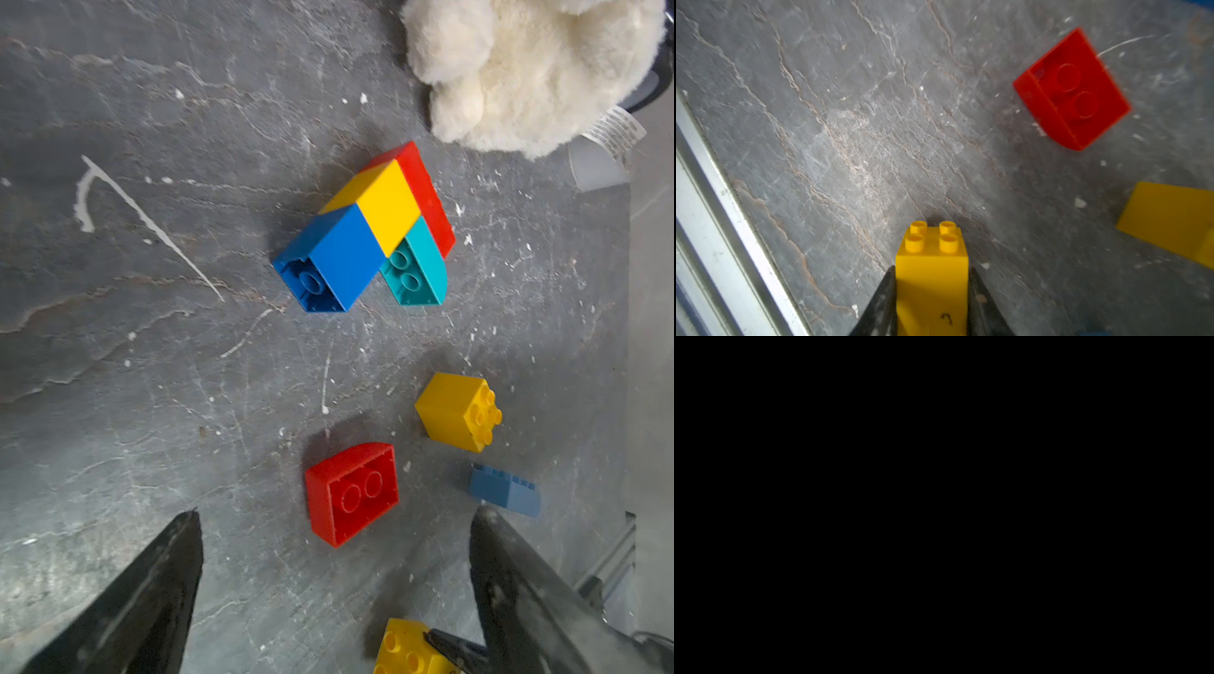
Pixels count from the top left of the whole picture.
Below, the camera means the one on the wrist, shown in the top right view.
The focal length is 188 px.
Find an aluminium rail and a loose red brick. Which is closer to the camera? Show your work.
Aluminium rail: pixel (719, 232), depth ≈ 12.2 cm
Loose red brick: pixel (1072, 90), depth ≈ 9.5 cm
Compare the depths: 9.5 < 12.2
Closer: loose red brick
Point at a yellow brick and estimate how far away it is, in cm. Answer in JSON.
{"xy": [932, 288], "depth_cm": 7.5}
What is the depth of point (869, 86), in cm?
11.6
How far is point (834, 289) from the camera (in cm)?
12.5
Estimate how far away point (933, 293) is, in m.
0.075
